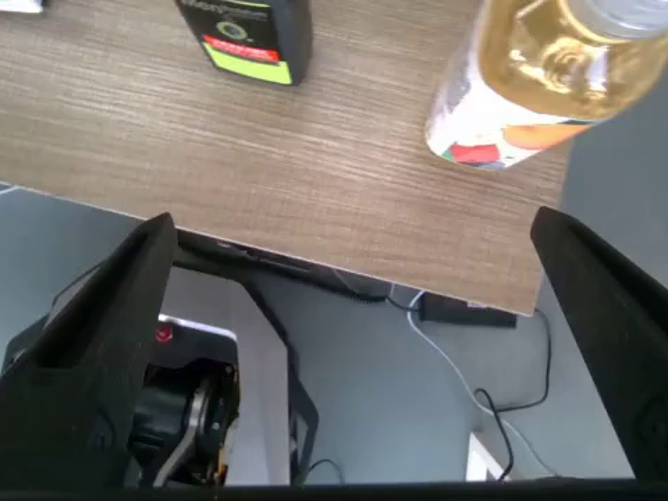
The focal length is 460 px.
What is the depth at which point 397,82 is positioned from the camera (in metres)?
0.305

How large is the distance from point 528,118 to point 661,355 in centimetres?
12.8

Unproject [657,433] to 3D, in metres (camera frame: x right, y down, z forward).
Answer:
(0.056, 0.031, 0.080)

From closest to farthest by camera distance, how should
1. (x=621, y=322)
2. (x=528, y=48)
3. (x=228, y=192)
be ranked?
(x=621, y=322) → (x=528, y=48) → (x=228, y=192)

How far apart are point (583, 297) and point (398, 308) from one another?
0.912 meters

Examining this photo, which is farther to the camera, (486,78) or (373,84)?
(373,84)

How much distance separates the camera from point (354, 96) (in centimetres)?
30.4

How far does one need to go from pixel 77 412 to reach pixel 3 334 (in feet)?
3.814

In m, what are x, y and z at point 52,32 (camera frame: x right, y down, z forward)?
(-0.195, -0.151, 0.305)

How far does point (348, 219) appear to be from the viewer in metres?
0.301

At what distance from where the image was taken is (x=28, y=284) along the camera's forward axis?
993 mm

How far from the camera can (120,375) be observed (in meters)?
0.084

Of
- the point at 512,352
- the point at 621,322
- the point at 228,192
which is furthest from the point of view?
the point at 512,352

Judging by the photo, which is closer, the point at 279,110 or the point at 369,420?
the point at 279,110

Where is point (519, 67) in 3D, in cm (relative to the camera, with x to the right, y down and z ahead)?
(6.7, -6.6, 16.7)

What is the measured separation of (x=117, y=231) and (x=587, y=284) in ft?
3.482

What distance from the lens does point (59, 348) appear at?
7.7 cm

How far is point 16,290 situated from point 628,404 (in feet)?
3.900

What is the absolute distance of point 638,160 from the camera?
41.46 inches

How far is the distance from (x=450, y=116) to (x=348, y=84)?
3.98 inches

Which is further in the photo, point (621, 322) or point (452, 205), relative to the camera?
point (452, 205)

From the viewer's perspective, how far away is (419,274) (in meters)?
0.302

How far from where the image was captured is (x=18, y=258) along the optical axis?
1000 mm
